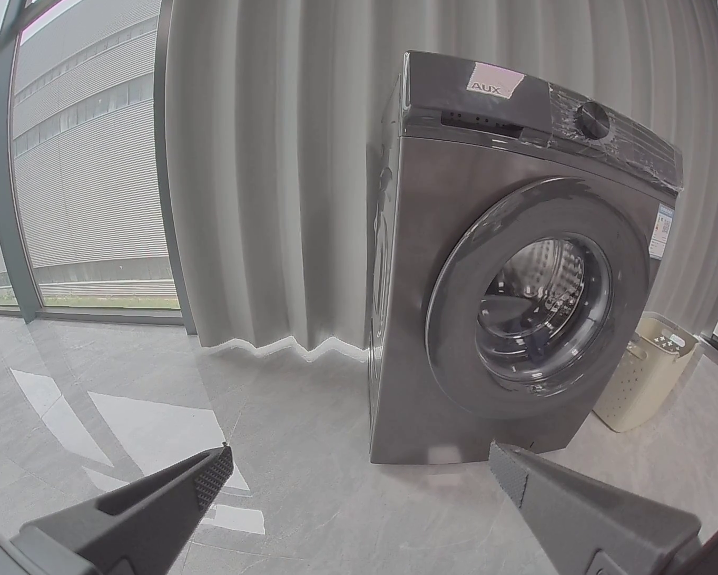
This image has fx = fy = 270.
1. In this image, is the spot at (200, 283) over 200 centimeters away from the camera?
nope
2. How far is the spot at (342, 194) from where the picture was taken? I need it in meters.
0.877 meters
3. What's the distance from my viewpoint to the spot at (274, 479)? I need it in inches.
22.1 inches
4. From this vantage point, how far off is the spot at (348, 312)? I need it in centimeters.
103.6 centimeters
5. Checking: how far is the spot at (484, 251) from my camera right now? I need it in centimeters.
39.3 centimeters
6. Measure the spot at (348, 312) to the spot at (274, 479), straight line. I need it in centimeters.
63.0 centimeters
